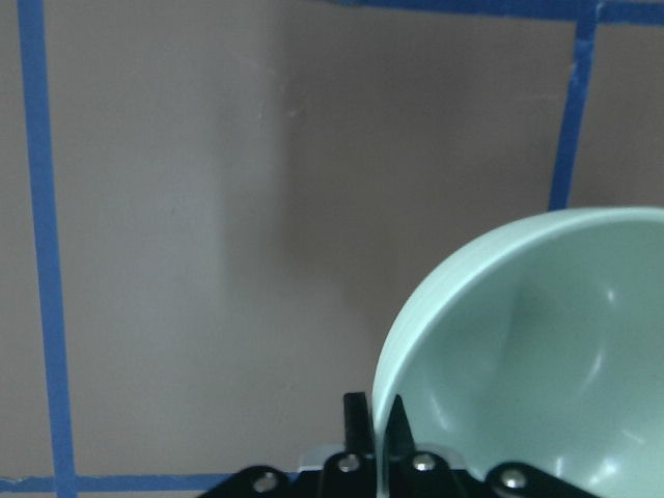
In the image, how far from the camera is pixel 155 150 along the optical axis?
0.220 metres

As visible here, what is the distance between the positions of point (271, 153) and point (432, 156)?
77 mm

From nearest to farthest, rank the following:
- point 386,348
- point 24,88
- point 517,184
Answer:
point 386,348 → point 24,88 → point 517,184

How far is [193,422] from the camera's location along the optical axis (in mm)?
250

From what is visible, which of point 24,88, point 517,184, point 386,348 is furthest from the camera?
point 517,184

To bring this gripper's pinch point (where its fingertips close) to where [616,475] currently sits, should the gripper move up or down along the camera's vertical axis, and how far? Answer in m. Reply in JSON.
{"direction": "down", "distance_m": 0.026}

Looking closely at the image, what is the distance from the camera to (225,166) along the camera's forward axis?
225mm

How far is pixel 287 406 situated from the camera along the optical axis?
25.3cm

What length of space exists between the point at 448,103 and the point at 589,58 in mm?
72

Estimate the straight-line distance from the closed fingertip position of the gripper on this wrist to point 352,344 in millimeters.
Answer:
90

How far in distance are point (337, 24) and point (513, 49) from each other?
0.274 ft

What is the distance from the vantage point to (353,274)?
0.241 meters

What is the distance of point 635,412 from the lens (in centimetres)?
18.0

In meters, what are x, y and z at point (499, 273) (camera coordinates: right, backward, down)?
(0.061, -0.179, 0.008)

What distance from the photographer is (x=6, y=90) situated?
0.208 meters

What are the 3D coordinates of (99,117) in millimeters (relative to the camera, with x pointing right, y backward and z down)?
(-105, -215, -60)

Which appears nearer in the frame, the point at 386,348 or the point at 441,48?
the point at 386,348

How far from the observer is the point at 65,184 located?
8.63 inches

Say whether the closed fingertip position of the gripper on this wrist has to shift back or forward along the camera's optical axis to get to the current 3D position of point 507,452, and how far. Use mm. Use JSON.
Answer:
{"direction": "forward", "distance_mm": 28}

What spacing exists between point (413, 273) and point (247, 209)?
89mm

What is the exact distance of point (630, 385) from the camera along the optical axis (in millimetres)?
182

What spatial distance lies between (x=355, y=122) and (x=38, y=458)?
23.2 cm

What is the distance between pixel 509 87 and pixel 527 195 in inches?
2.10

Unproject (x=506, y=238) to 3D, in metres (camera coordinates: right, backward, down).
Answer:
(0.052, -0.145, -0.004)

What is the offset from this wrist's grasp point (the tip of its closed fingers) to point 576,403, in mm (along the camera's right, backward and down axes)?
(82, -28, 2)

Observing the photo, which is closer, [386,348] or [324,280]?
[386,348]

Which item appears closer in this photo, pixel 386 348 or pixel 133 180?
pixel 386 348
